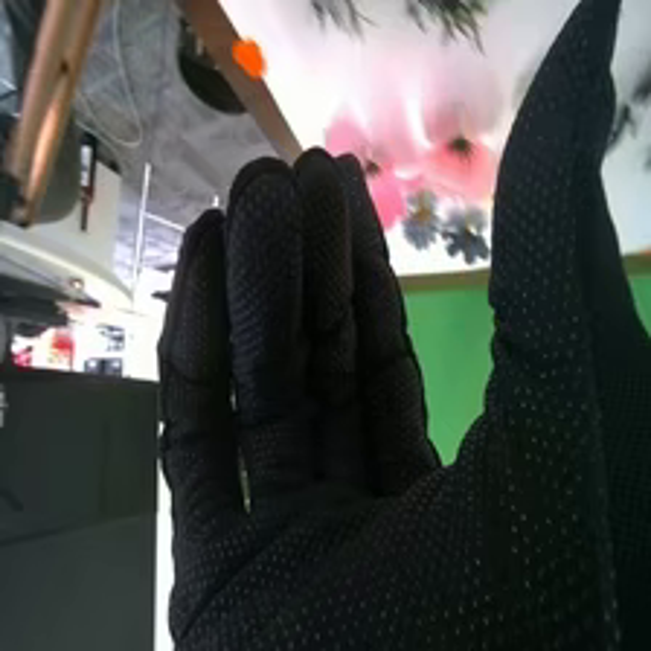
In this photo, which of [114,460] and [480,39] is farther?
[114,460]

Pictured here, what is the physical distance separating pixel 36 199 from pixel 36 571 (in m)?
0.43

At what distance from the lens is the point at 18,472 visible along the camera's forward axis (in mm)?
512

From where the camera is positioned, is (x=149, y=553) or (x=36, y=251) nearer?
(x=36, y=251)

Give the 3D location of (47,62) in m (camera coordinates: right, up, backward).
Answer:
(-0.517, 0.270, -0.600)

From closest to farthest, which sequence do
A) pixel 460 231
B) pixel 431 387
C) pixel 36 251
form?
pixel 460 231 → pixel 36 251 → pixel 431 387

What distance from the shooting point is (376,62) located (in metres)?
0.19

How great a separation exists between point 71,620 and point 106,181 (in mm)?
1919

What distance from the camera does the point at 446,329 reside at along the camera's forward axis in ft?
4.12

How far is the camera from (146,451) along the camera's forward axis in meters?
0.68

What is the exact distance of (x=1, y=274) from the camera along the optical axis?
0.49 m

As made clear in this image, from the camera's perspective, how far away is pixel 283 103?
0.720 feet

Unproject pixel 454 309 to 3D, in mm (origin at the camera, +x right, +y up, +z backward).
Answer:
(479, 29, -1244)

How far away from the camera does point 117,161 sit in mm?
1955

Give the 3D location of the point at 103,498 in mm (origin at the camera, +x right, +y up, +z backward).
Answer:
(-418, -183, -603)

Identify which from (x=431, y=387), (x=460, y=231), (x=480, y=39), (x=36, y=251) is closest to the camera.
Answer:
(x=480, y=39)

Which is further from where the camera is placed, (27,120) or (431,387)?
(431,387)

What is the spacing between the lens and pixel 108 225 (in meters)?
2.04

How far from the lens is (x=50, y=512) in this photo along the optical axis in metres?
0.54

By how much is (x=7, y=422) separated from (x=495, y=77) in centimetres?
69.8

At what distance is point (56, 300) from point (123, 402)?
15.2 cm

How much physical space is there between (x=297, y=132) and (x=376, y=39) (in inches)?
2.98

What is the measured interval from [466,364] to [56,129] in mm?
1242
